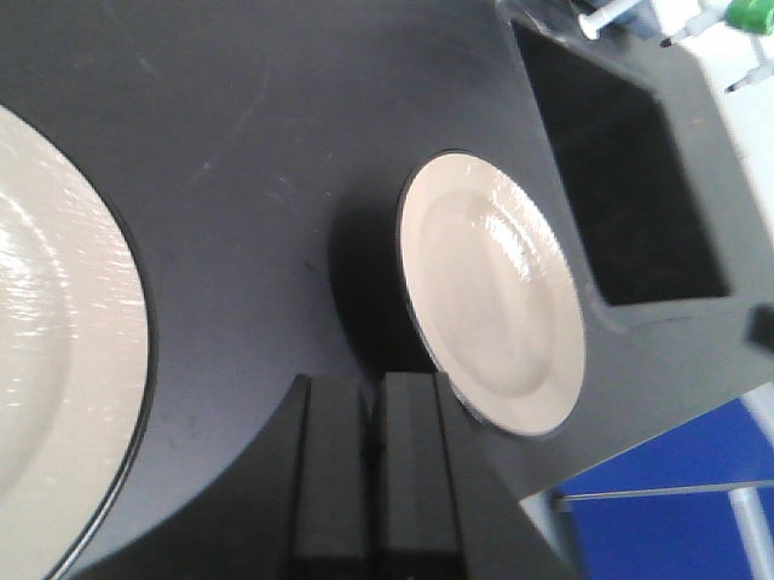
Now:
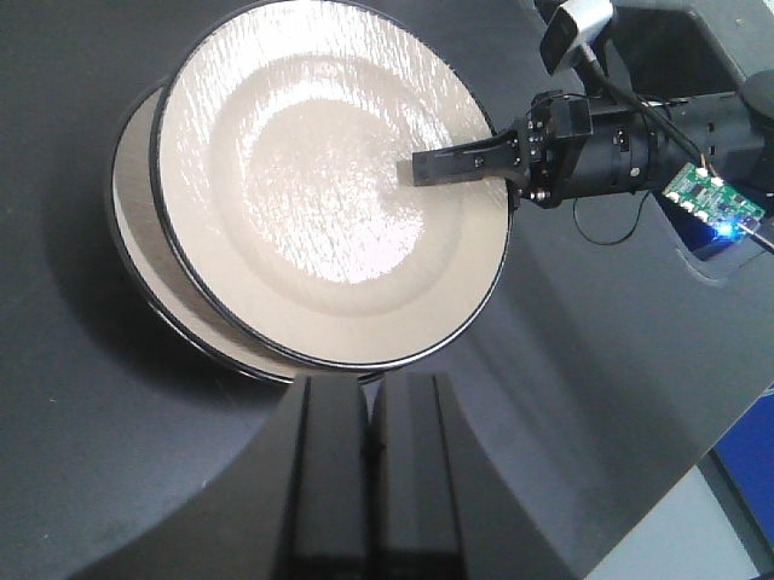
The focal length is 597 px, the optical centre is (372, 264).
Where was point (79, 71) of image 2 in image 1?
out of view
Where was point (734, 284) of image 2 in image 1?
[634, 339]
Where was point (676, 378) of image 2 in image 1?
hidden
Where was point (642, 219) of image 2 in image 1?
hidden
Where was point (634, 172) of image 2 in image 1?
moved
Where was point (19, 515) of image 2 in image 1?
out of view
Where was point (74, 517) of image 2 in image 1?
out of view
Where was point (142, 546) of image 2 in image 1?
on the gripper
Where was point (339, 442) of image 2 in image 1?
on the gripper
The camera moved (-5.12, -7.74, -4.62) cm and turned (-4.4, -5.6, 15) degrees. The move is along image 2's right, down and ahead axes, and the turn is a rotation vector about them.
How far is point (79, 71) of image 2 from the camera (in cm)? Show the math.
Match in image 1: out of view, so can't triangulate
Depth ≈ 40.2 cm
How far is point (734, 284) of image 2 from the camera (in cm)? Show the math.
Match in image 1: (634, 339)
Lens distortion: small
Without the rotation = (634, 339) rotated by (4.4, 5.6, -15) degrees = (711, 214)
Shift in y = 214 - 284 = -70 px
Pixels from centre = 214 - 264 = -50 px
Depth = (focal length * move down - pixels from centre * move ahead) / shift = (597 * (-7.74) - (-50) * (-4.62)) / (-70) = (-4620.78 - 231) / (-70) = -4851.78 / (-70) = 69.3 cm
